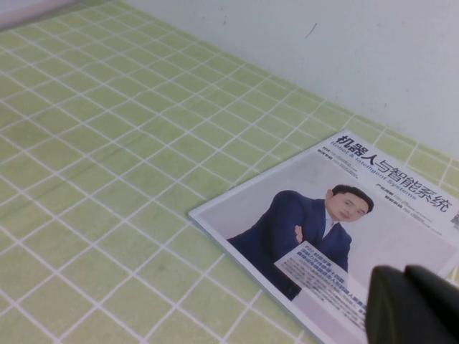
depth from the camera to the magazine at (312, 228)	46 centimeters
